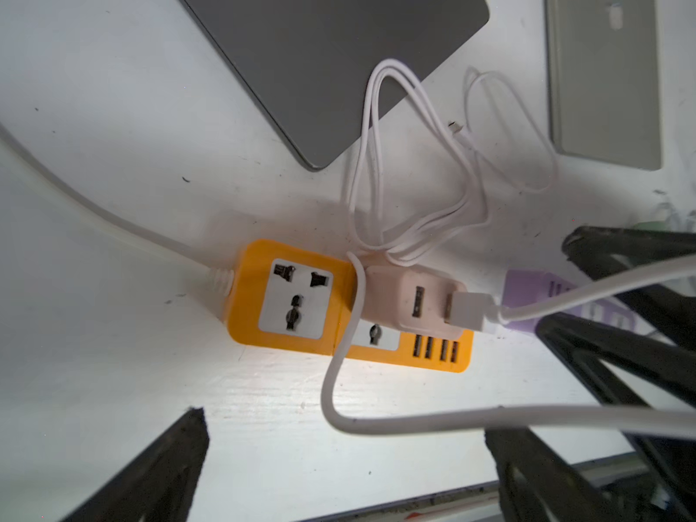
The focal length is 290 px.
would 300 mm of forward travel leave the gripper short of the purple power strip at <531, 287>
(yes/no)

no

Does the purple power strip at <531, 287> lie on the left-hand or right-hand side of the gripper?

right

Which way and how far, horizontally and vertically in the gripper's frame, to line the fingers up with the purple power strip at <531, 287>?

right by 154 mm; down by 41 mm

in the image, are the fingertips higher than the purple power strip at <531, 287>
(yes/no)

no

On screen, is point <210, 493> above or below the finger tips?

below

